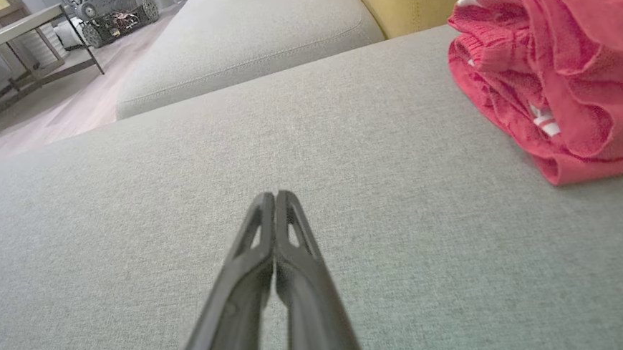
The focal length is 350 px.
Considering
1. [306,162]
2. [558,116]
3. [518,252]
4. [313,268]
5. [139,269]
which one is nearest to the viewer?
[313,268]

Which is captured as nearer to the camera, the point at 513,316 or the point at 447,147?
the point at 513,316

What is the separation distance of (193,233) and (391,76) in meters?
0.239

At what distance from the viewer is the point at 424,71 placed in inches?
13.64

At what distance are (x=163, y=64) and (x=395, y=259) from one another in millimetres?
668

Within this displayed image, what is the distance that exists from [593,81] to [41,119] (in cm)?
237.1

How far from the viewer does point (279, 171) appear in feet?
0.928

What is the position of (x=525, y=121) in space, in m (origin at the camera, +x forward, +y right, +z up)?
(0.246, 0.140, 0.035)

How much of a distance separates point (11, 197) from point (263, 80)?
342mm

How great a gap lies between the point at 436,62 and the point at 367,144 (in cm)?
14.0

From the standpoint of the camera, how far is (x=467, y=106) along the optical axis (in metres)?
0.290

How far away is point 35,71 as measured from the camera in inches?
105.60

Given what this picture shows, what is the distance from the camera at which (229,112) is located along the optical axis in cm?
38.9

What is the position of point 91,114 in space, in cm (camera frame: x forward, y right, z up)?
(167.0, -111.7, 31.0)

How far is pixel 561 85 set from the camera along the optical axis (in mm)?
216

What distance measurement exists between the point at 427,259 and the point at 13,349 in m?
0.285

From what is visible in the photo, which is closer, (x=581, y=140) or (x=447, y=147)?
(x=581, y=140)

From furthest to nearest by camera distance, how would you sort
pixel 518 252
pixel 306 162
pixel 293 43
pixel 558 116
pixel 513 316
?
pixel 293 43, pixel 306 162, pixel 558 116, pixel 518 252, pixel 513 316

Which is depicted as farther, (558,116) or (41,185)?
(41,185)

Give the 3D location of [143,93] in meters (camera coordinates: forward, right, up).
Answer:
(0.670, -0.335, 0.163)

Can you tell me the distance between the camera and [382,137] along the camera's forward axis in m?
0.283

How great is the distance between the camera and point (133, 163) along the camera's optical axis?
1.167ft

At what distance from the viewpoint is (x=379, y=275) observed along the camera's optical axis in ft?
0.665
